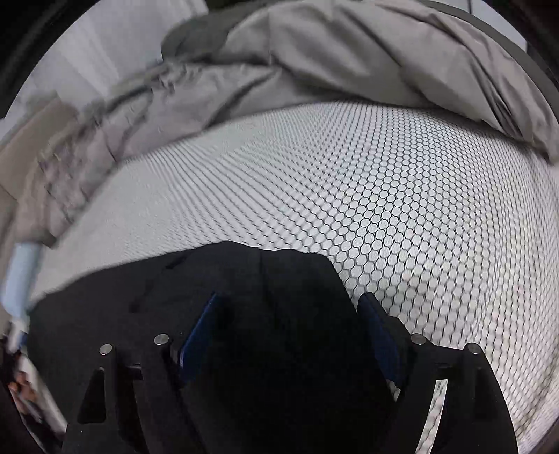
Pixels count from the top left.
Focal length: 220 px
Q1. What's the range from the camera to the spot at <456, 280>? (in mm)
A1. The scene depth at the spot at <456, 280> is 136 millimetres.

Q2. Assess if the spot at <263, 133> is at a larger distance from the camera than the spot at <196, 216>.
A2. yep

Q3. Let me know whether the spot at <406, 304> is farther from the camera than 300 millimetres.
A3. nope

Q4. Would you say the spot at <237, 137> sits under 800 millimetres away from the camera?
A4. yep

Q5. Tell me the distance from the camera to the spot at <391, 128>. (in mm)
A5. From where the picture was taken, the spot at <391, 128> is about 244 millimetres away.

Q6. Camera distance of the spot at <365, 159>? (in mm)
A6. The distance between the lens and the spot at <365, 159> is 228 millimetres.

